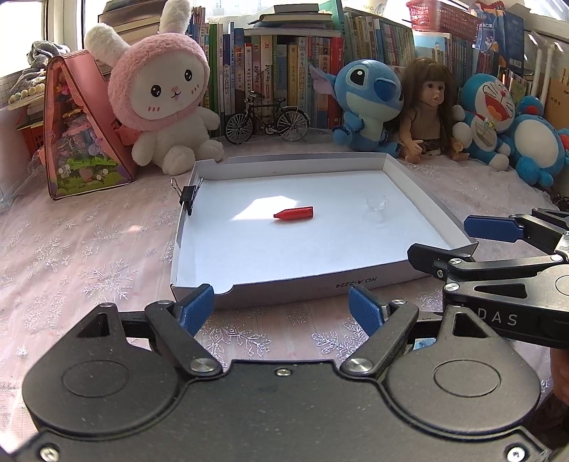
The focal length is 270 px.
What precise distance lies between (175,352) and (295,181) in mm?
327

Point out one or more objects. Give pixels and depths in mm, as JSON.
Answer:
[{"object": "white tray", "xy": [284, 288], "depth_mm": 198}, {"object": "red crayon", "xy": [294, 214], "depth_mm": 299}]

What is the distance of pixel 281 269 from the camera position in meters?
0.244

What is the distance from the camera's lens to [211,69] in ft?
1.496

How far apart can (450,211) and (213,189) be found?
1.009ft

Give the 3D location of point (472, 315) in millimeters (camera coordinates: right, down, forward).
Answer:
(69, 33, 74)

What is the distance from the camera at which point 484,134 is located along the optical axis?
0.477m

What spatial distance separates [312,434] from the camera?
0.039m

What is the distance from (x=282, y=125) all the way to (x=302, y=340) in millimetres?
438

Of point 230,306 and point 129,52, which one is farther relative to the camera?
point 129,52

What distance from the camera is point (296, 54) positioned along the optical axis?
0.486 m

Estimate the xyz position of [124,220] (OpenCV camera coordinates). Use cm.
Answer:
(-20.3, -0.5, 29.8)

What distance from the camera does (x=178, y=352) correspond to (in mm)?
63

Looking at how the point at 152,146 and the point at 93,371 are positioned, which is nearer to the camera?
the point at 93,371

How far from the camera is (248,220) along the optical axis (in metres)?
0.298

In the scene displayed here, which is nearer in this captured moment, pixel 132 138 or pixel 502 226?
pixel 502 226

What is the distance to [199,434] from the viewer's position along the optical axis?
3.7cm

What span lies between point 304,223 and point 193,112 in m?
0.274
